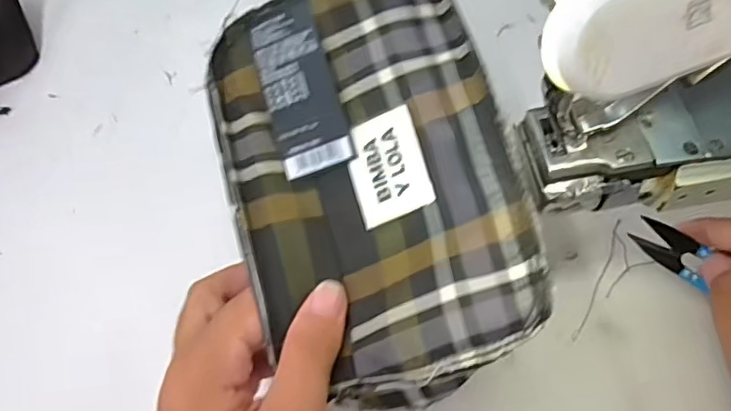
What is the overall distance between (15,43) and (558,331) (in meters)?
0.485

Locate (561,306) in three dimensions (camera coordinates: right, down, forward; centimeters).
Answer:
(11.9, 6.2, 33.6)

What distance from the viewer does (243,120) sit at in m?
0.285

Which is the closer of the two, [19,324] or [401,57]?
[401,57]

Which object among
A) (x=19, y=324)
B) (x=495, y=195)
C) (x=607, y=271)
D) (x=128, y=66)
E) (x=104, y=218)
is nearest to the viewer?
(x=495, y=195)

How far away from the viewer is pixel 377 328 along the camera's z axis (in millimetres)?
238

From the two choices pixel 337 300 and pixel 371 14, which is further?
pixel 371 14

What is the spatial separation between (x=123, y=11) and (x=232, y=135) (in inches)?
12.18

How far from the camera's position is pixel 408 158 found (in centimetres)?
26.0

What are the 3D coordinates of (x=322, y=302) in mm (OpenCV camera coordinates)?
(-18, 43, 245)

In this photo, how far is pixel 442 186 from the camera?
0.250m

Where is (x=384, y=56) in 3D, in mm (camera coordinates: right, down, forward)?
(10, -70, 272)

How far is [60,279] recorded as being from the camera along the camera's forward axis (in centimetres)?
40.9

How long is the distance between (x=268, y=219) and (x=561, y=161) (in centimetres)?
13.3

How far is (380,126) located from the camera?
26.9 centimetres

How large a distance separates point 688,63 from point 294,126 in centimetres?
18.8

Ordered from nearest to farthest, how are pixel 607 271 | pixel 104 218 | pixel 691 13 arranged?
pixel 691 13 → pixel 607 271 → pixel 104 218

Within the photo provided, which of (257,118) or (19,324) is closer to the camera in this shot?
(257,118)

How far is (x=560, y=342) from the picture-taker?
327 millimetres

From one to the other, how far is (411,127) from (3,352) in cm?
31.7

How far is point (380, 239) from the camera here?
10.15 inches

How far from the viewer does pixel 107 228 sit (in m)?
0.433

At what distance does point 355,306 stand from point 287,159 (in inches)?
3.13
